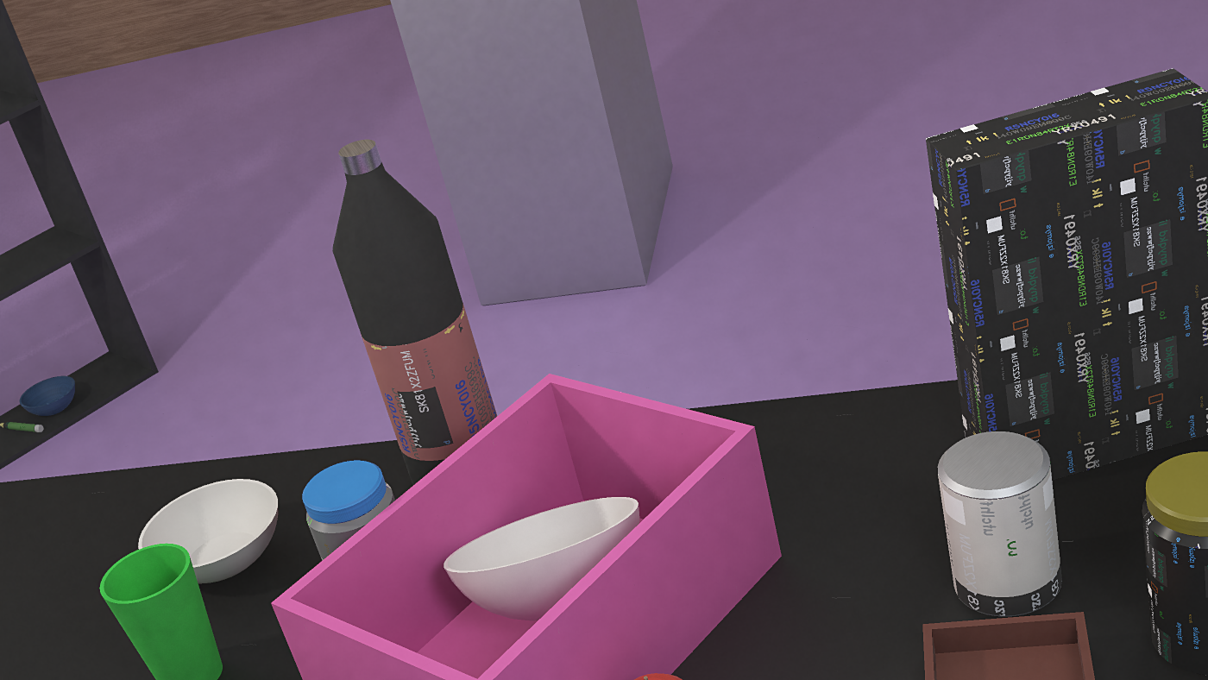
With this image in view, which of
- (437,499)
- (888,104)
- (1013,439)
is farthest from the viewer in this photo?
(888,104)

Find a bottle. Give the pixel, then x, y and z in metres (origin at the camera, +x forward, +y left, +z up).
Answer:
(409,313), at (1.320, 0.155, 0.021)

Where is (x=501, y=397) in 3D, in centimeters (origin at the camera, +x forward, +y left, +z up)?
(271.2, 16.7, -9.4)

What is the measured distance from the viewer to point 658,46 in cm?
391.6

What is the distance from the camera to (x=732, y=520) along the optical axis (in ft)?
3.902

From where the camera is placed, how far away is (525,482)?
1.301 meters

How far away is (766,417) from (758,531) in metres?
0.208

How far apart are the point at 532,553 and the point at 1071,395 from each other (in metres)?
0.422

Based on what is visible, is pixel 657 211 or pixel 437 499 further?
pixel 657 211

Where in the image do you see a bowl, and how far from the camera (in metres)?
[217,526], 1.434 metres

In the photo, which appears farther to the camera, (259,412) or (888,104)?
(888,104)

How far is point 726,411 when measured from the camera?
143.2 cm

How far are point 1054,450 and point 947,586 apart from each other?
14.5cm

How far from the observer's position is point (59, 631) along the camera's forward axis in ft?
4.495

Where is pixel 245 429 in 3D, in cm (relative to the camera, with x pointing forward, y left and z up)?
(280.6, 60.8, -15.1)

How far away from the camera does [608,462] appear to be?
131.0 centimetres

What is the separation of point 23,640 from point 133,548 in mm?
125

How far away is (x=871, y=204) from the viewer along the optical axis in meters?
3.004

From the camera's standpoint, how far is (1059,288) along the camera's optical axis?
117.3 centimetres
